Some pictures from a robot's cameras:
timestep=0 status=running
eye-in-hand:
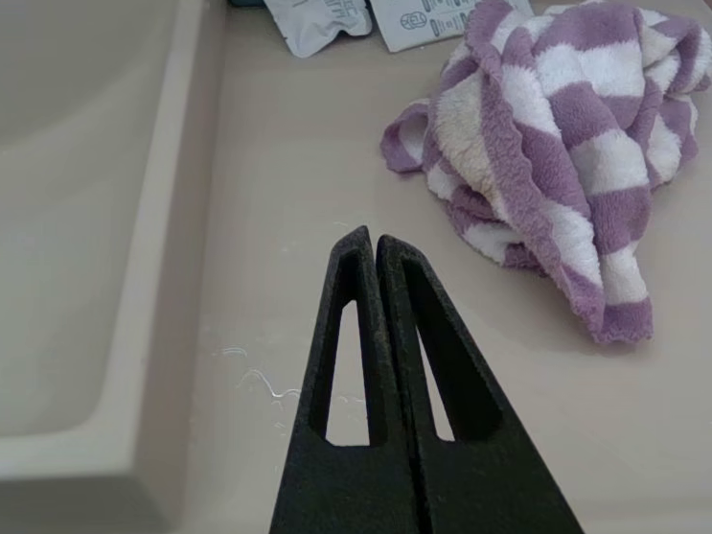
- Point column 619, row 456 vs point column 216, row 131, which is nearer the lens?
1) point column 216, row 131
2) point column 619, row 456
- 2) point column 619, row 456
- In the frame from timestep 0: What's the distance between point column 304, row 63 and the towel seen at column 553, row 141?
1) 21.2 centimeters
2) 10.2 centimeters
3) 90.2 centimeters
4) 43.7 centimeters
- 1) 21.2 centimeters
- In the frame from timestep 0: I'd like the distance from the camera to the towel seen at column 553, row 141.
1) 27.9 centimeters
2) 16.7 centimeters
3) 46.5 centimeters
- 1) 27.9 centimeters
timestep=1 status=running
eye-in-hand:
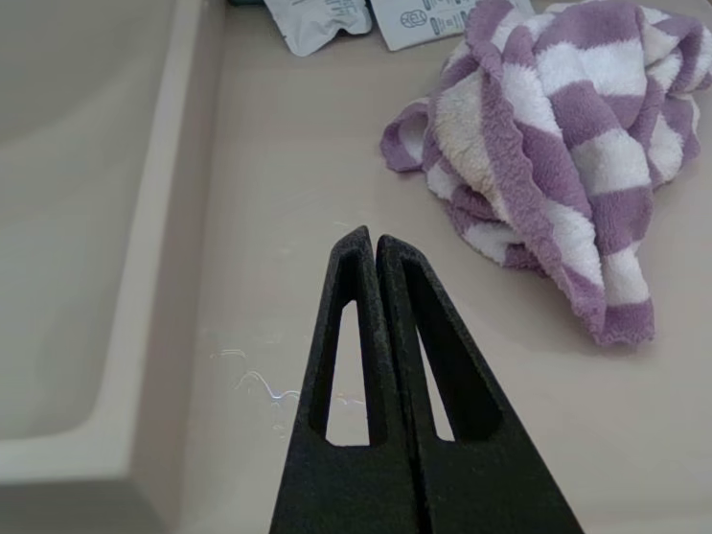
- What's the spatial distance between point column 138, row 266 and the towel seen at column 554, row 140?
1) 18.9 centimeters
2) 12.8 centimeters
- 1) 18.9 centimeters
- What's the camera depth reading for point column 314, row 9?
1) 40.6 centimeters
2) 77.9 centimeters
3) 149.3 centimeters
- 1) 40.6 centimeters
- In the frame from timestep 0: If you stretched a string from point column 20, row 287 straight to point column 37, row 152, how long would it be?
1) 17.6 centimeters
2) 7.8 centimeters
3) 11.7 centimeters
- 3) 11.7 centimeters
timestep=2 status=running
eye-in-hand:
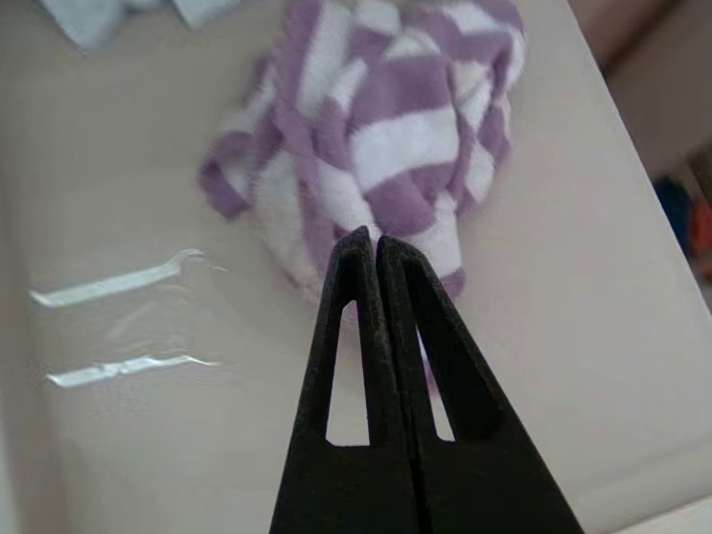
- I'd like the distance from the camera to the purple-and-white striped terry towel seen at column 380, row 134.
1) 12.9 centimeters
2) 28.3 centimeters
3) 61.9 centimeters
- 2) 28.3 centimeters
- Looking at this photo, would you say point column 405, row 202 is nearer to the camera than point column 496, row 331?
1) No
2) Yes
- 2) Yes
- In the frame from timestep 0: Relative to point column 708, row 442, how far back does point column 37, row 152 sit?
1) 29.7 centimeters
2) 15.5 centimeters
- 2) 15.5 centimeters
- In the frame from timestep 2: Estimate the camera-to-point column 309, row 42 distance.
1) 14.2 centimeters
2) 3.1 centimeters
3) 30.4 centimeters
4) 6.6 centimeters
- 3) 30.4 centimeters
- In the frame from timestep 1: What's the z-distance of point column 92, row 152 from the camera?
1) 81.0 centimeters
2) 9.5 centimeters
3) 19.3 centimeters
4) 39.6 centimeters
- 4) 39.6 centimeters
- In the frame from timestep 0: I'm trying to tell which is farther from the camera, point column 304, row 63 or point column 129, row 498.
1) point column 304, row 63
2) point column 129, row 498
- 1) point column 304, row 63
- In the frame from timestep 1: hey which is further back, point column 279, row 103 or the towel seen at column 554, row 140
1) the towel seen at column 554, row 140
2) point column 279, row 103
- 2) point column 279, row 103
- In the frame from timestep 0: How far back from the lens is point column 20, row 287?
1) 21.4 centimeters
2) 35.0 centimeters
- 2) 35.0 centimeters
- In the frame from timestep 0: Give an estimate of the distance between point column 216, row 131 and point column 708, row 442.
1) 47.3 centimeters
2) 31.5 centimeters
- 2) 31.5 centimeters
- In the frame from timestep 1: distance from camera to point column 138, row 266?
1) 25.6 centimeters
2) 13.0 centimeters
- 1) 25.6 centimeters
